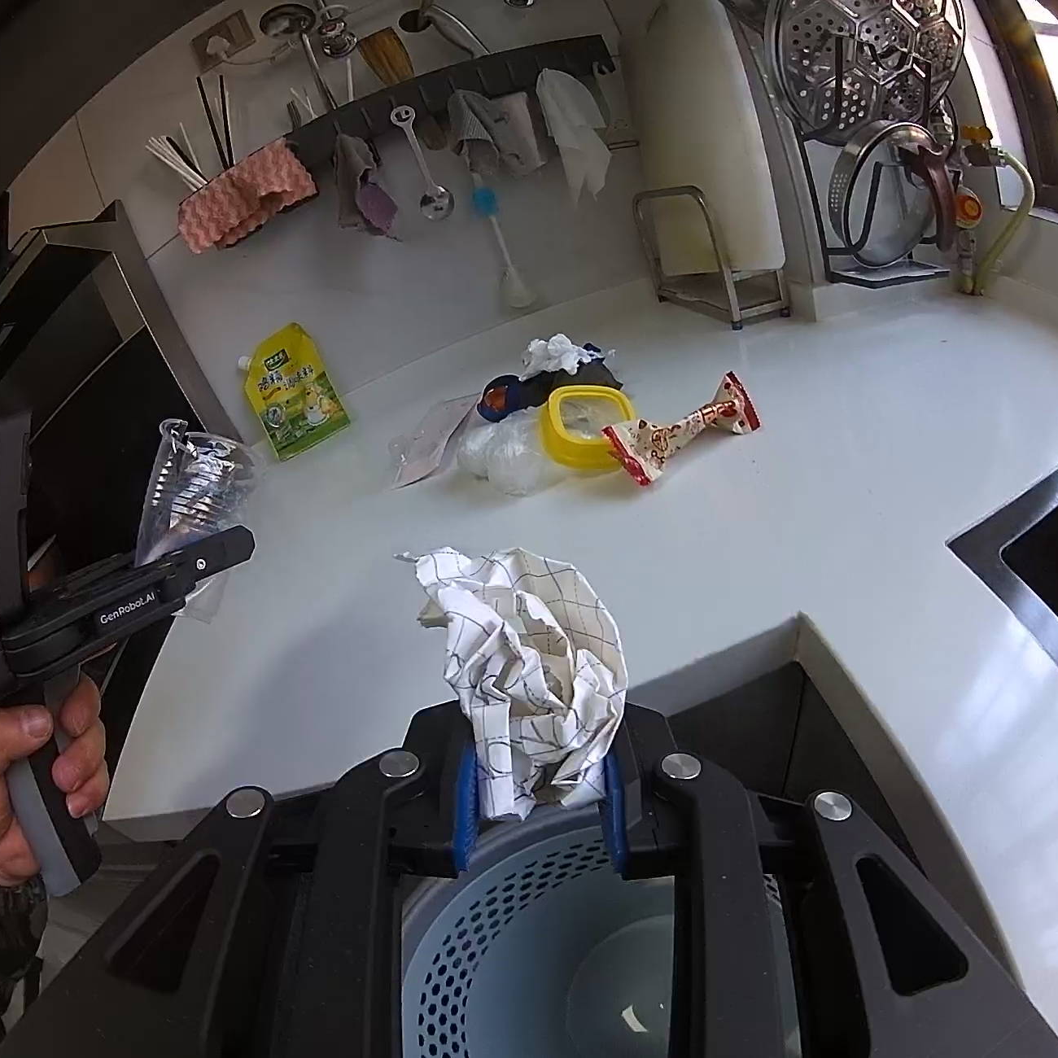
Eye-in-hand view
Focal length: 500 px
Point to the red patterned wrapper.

x=686, y=428

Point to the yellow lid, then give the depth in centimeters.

x=586, y=428, 33.8 cm

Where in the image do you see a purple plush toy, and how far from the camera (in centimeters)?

no purple plush toy visible

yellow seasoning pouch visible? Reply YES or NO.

YES

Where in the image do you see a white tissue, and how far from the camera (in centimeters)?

x=556, y=355, 40.2 cm

